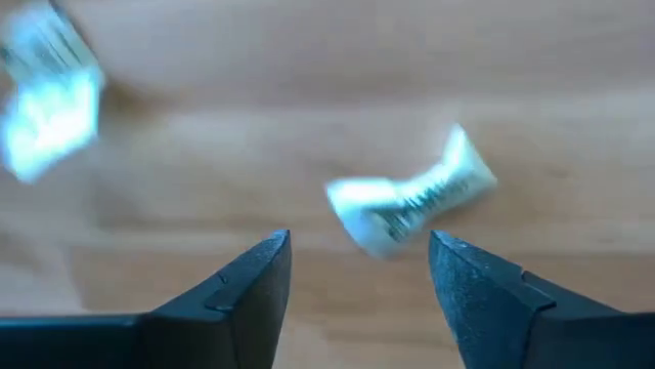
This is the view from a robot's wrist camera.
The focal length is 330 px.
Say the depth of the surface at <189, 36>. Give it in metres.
I'd say 0.12 metres.
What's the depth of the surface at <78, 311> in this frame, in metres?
Looks like 0.17 metres.
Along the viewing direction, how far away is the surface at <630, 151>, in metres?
I'd estimate 0.12 metres.
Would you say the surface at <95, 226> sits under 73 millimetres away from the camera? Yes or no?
no
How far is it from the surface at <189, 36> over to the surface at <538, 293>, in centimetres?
Straight line: 13 centimetres.
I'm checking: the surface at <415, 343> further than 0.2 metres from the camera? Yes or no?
no
